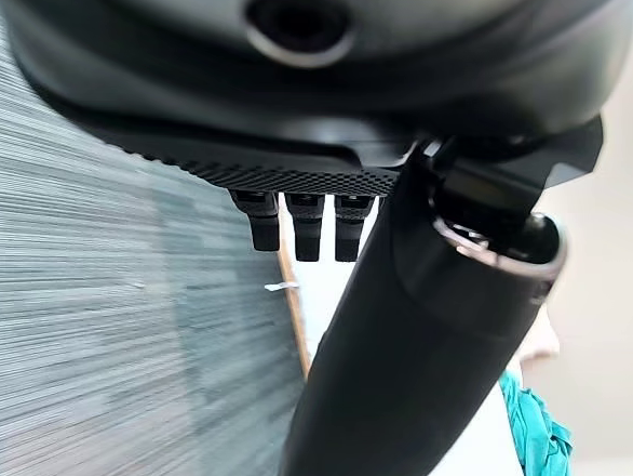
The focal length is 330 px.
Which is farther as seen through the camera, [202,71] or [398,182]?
[398,182]

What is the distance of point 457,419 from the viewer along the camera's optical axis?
0.074 m

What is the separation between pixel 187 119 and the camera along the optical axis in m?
0.065

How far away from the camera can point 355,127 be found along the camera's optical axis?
0.208ft

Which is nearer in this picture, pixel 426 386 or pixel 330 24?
pixel 330 24

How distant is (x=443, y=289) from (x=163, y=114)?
6.3cm

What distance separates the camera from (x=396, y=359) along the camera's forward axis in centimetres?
7.1

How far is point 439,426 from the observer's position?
0.073 meters

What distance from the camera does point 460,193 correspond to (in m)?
0.082

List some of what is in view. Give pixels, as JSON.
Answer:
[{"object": "teal garment", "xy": [541, 439]}]

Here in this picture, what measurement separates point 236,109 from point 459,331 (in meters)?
0.061

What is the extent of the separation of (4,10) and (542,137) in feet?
0.290

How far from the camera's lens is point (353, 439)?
7.6 cm

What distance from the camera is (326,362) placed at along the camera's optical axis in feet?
0.275

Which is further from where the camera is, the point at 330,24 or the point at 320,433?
the point at 320,433

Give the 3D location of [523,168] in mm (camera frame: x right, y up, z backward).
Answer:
(44, 15, -67)

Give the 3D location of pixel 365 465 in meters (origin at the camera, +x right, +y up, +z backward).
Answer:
(0.012, -0.056, -0.078)
